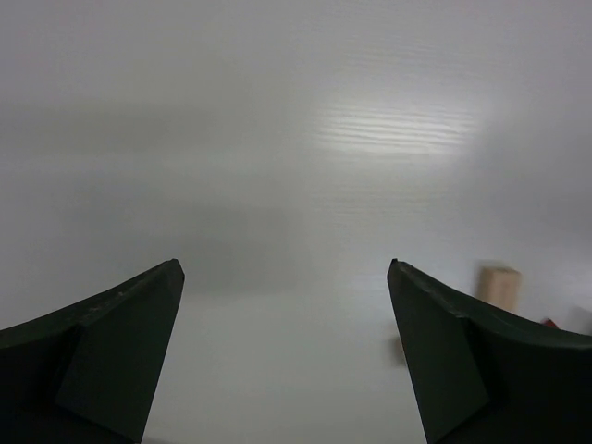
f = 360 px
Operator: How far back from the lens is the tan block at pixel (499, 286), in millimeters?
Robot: 295 millimeters.
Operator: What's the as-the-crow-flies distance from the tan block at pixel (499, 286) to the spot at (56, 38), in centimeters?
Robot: 37 centimeters.
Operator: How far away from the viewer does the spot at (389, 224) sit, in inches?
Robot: 11 inches.
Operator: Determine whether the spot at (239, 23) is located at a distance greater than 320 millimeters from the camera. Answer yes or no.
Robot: No.
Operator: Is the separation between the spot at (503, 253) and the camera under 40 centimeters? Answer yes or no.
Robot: Yes.
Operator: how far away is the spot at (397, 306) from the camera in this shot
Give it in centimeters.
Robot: 13 centimeters.
